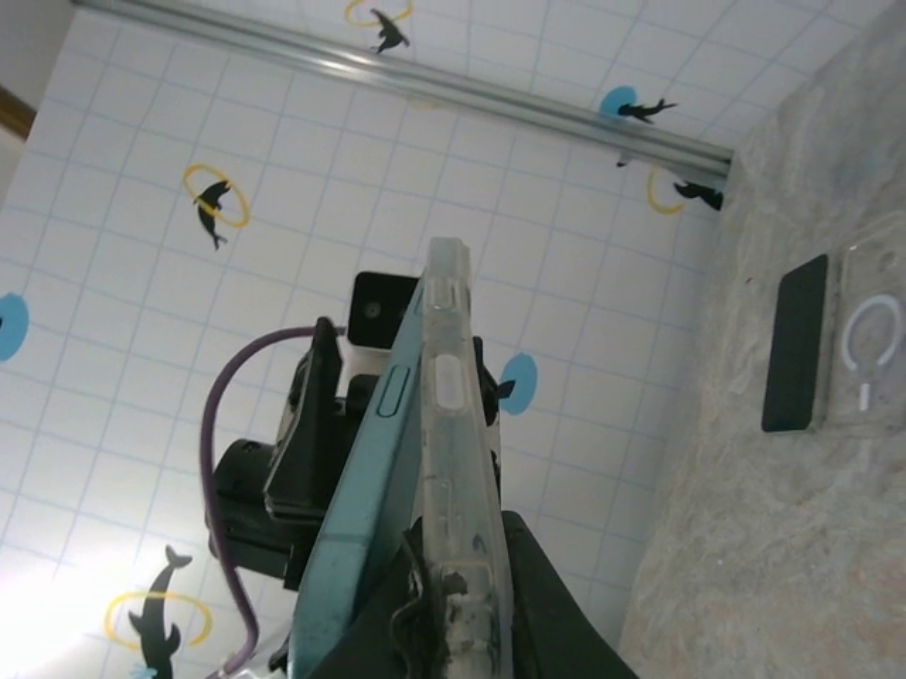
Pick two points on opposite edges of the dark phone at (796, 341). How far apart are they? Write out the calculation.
True size ~ 14.3 cm
Opposite edges: (786, 430), (805, 264)
Size in the image = sqrt((805 - 786)**2 + (430 - 264)**2) = 167 px
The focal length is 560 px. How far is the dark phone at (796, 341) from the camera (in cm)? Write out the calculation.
Distance = focal length * true size / size in the image = 560 * 14.3 / 167 = 48.0 cm
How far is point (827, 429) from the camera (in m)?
0.400
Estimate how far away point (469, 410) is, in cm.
9.5
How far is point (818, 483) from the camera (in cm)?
39.3
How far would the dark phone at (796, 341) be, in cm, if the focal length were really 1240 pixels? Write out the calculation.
Distance = focal length * true size / size in the image = 1240 * 14.3 / 167 = 106.2 cm
